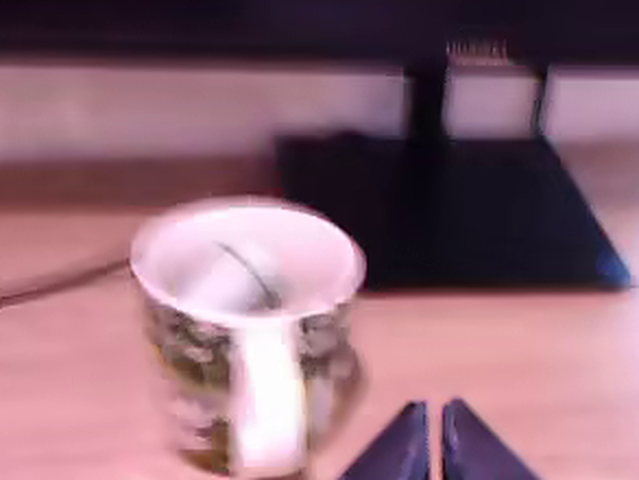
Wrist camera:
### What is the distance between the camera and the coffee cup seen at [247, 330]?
~340 mm

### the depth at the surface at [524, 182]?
~567 mm

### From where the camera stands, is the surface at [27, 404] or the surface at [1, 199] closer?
The surface at [27, 404]

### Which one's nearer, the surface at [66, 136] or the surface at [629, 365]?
The surface at [629, 365]

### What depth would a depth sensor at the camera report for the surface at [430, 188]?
~555 mm

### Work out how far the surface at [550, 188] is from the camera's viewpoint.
~561 mm

